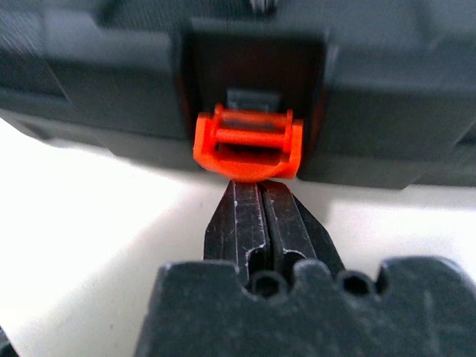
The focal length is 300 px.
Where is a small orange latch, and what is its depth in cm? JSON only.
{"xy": [245, 145], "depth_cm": 8.2}
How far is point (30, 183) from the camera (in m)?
0.13
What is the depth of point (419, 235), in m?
0.10
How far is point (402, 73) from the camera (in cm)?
6.2
